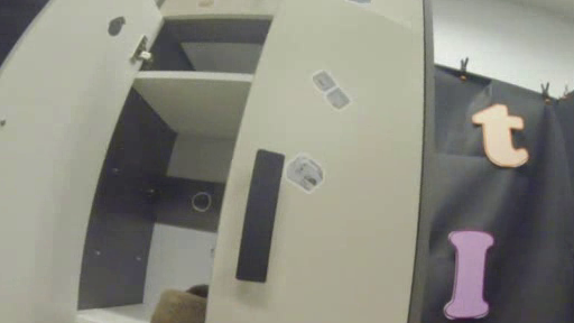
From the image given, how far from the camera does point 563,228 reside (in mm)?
886

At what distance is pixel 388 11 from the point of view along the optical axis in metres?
0.604

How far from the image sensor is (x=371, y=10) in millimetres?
605

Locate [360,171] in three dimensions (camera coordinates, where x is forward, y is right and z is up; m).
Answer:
(0.461, 0.095, -0.013)

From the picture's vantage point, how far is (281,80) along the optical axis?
0.496 meters

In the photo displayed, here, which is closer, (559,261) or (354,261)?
(354,261)

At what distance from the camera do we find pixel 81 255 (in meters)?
0.470

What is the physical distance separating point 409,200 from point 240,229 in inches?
8.93

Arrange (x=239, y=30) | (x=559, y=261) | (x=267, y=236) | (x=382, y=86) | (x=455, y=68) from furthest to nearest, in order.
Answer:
(x=455, y=68) → (x=559, y=261) → (x=239, y=30) → (x=382, y=86) → (x=267, y=236)

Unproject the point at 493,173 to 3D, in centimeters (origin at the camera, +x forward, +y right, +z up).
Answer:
(100.9, 65.6, -2.5)

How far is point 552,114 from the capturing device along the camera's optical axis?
1.076 m

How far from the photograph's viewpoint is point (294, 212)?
1.409 feet

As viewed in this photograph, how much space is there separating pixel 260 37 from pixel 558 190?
1.056 m

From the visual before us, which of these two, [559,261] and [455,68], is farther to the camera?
[455,68]

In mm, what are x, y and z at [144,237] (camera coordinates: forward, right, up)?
(705, -309, -170)

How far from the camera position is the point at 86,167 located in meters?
0.487

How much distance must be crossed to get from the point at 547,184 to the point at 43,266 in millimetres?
1329

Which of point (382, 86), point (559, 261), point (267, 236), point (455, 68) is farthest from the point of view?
point (455, 68)

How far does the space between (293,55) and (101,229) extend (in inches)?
17.42

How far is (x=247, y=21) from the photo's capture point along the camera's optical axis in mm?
642

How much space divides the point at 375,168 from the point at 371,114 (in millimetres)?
91

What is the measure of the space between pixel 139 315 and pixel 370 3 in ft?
2.548

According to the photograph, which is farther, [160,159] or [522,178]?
[522,178]
